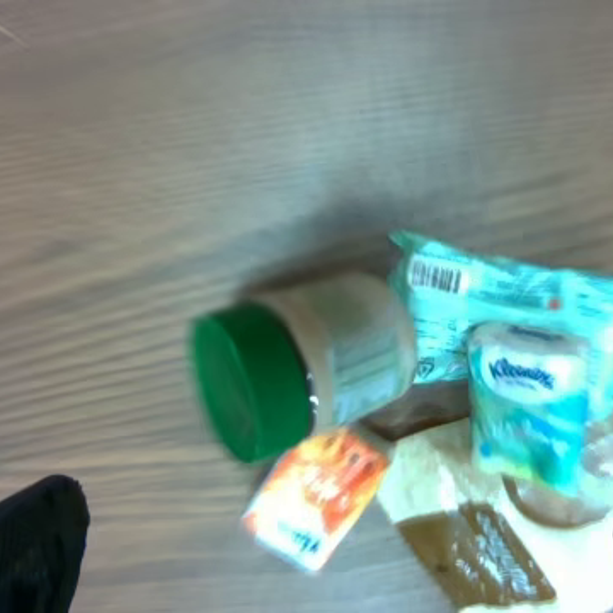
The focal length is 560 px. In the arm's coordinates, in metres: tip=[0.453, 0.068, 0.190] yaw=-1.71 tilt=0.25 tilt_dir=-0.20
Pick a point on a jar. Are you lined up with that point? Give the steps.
Jar: pixel (303, 351)
Where the gripper would land: (351, 335)
Offset right in the picture ≈ -0.018 m
Offset up in the picture ≈ -0.003 m
Picture right, in the arm's axes = (cos(yaw), sin(yaw)) = (cos(-1.71), sin(-1.71)) = (-0.139, -0.990)
Picture up, in the arm's axes = (-sin(yaw), cos(yaw)) = (0.990, -0.139)
Move = offset right × picture right + offset up × picture up = -0.018 × (-0.139, -0.990) + (-0.003) × (0.990, -0.139) = (0.000, 0.018) m
Target = tip + move = (0.453, 0.068) + (0.000, 0.018) = (0.453, 0.086) m
Length of the move = √(0.000² + 0.018²) = 0.018 m
Lined up (within 0.02 m)? 0.018 < 0.02, so yes
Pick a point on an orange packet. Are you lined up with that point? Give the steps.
Orange packet: pixel (319, 487)
Where the gripper would land: (351, 335)
Offset right in the picture ≈ -0.016 m
Offset up in the picture ≈ -0.090 m
Picture right, in the arm's axes = (cos(yaw), sin(yaw)) = (cos(-1.71), sin(-1.71)) = (-0.139, -0.990)
Picture up, in the arm's axes = (-sin(yaw), cos(yaw)) = (0.990, -0.139)
Move = offset right × picture right + offset up × picture up = -0.016 × (-0.139, -0.990) + (-0.090) × (0.990, -0.139) = (-0.087, 0.028) m
Target = tip + move = (0.453, 0.068) + (-0.087, 0.028) = (0.366, 0.096) m
Length of the move = √((-0.087)² + 0.028²) = 0.091 m
Lined up (within 0.02 m)? 0.091 ≥ 0.02, so no
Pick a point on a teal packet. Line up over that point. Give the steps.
Teal packet: pixel (527, 360)
Where the gripper would land: (351, 335)
Offset right in the picture ≈ 0.072 m
Offset up in the picture ≈ -0.011 m
Picture right, in the arm's axes = (cos(yaw), sin(yaw)) = (cos(-1.71), sin(-1.71)) = (-0.139, -0.990)
Picture up, in the arm's axes = (-sin(yaw), cos(yaw)) = (0.990, -0.139)
Move = offset right × picture right + offset up × picture up = 0.072 × (-0.139, -0.990) + (-0.011) × (0.990, -0.139) = (-0.021, -0.070) m
Target = tip + move = (0.453, 0.068) + (-0.021, -0.070) = (0.432, -0.002) m
Length of the move = √((-0.021)² + (-0.070)²) = 0.073 m
Already lined up (within 0.02 m)? 0.073 ≥ 0.02, so no
